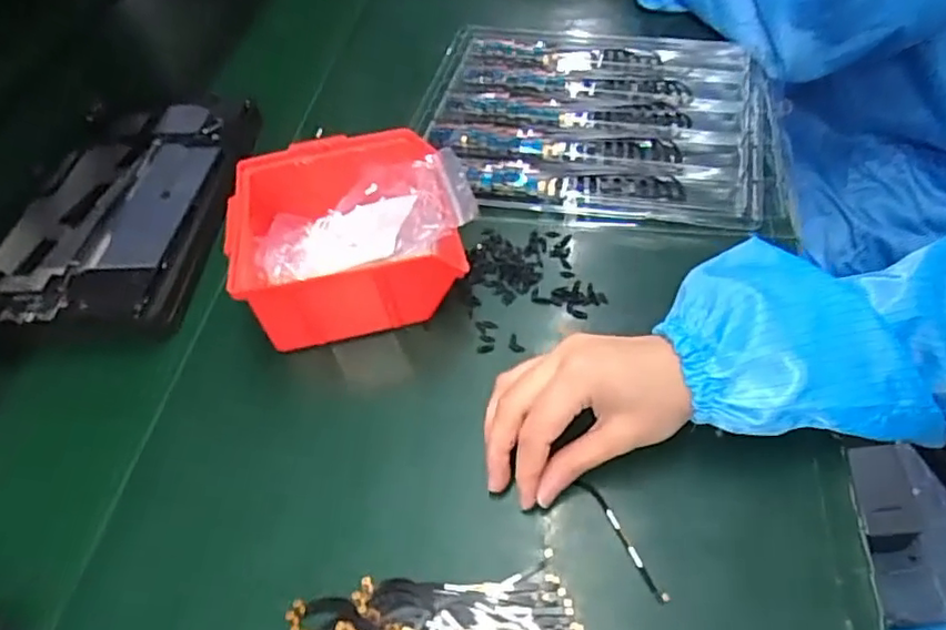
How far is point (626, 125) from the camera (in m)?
0.541
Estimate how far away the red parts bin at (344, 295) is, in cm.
44.2
